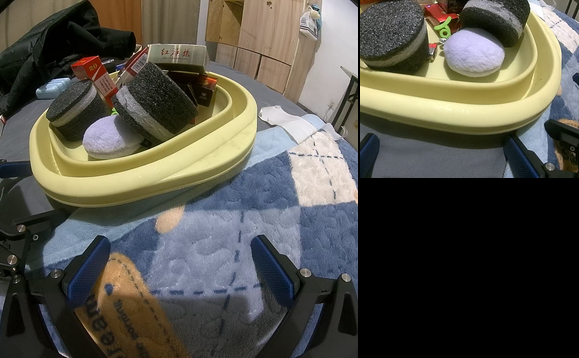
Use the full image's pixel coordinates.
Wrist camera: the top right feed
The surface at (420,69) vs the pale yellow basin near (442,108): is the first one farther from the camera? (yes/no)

yes

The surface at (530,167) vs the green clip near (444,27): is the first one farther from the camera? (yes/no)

no

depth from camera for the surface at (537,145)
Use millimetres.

111 mm

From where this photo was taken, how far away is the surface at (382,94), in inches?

3.0 in

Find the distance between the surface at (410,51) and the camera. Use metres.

0.101 m

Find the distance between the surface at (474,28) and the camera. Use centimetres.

13.7 cm

